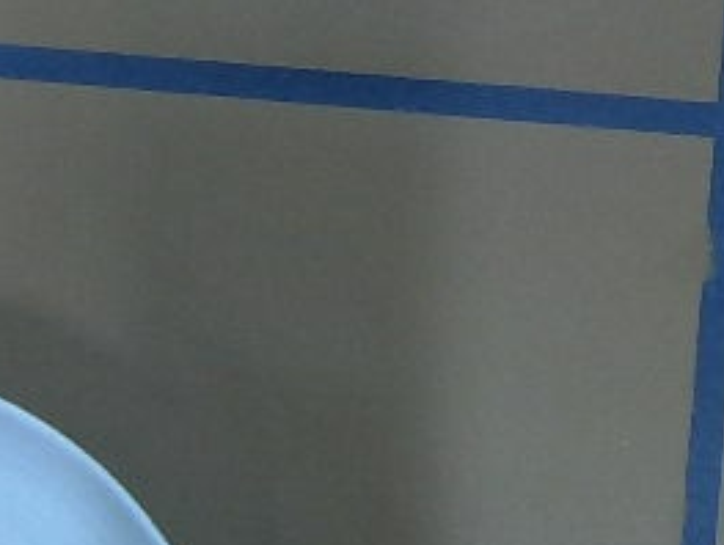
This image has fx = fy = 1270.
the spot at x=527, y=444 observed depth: 37 cm
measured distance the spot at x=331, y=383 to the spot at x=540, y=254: 7 cm
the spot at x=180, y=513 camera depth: 38 cm
